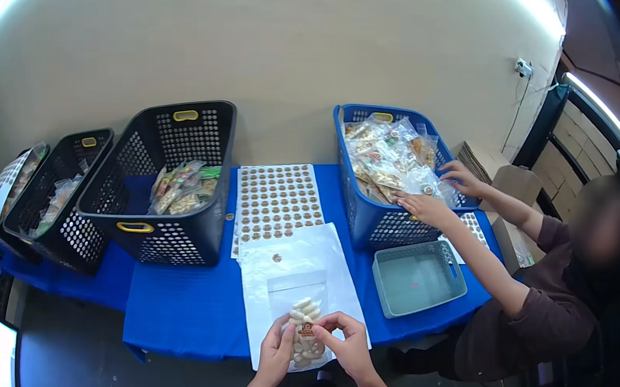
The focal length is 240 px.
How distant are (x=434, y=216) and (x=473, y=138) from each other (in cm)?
186.5

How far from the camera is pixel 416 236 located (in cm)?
73.9

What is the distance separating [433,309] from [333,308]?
34.9cm

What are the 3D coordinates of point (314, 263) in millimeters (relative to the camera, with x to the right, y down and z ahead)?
(19, 240, 798)

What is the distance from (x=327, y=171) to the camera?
1090 mm

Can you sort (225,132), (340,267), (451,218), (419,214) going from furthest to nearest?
(225,132) > (340,267) > (419,214) > (451,218)

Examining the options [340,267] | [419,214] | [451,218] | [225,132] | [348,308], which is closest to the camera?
[451,218]

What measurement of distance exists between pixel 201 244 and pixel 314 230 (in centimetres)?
42.3

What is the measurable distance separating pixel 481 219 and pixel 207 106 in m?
1.422

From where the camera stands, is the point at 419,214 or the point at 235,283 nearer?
the point at 419,214

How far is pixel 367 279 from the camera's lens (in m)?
0.762

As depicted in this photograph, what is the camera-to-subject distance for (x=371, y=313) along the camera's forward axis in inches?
26.66

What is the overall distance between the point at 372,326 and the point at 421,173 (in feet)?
1.902

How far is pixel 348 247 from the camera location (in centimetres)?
84.0

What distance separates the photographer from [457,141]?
77.10 inches

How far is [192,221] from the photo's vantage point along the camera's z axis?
19.46 inches

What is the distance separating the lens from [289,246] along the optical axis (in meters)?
0.829

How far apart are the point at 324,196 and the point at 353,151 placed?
24.1 cm

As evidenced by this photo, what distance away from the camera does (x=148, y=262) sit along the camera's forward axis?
67.3 cm

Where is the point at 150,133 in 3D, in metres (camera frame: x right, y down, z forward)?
(-0.646, -0.257, 0.809)

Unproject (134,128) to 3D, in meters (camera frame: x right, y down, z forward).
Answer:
(-0.668, -0.263, 0.724)

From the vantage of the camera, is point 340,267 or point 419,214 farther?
point 340,267

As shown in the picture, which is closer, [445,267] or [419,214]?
[419,214]
